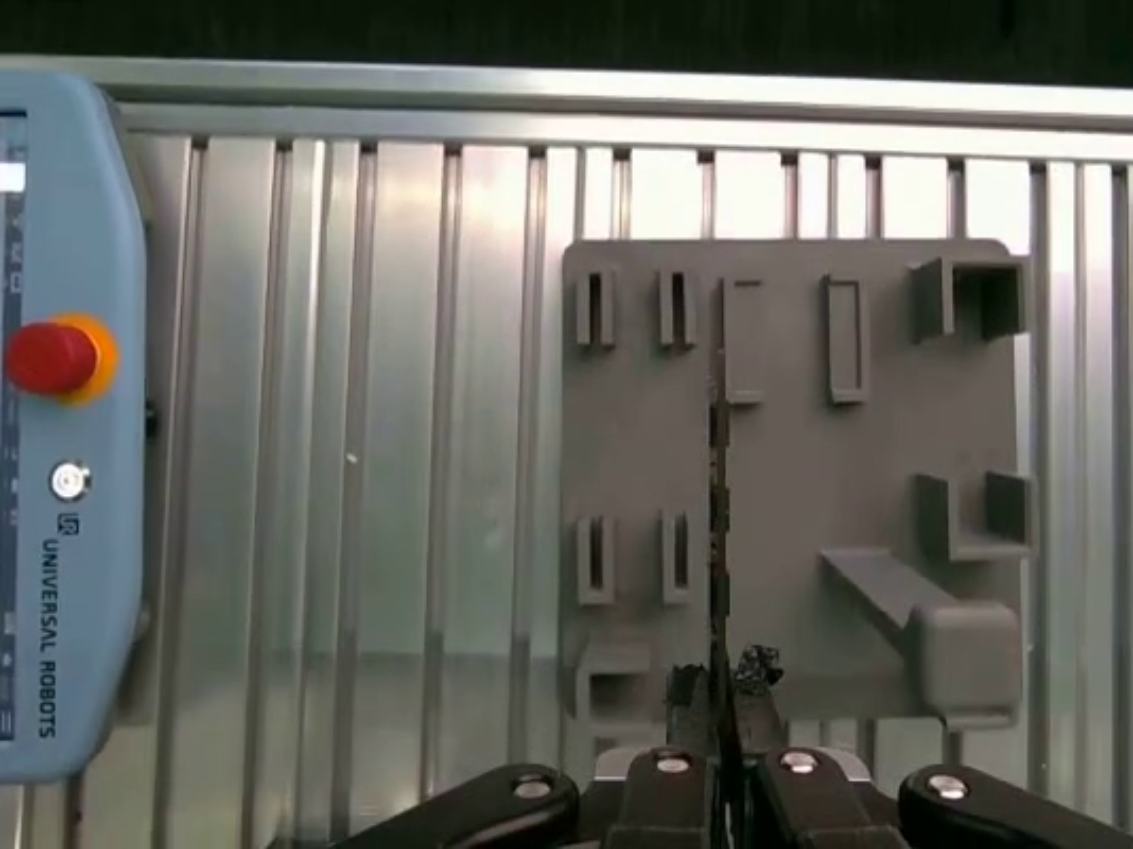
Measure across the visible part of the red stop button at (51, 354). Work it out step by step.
Actual size ≈ 2.8 cm
Edge pixels: (51, 323), (51, 395)
Size in pixels = 395 - 323 = 72 px
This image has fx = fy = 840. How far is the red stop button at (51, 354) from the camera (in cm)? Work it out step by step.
Depth = focal length × actual size / size in pixels = 840 × 2.8 / 72 = 32.7 cm
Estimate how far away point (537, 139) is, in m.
0.391
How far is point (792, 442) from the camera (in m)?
0.381
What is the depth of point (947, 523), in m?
0.343
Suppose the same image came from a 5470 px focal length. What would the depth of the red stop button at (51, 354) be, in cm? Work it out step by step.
Depth = focal length × actual size / size in pixels = 5470 × 2.8 / 72 = 212.7 cm
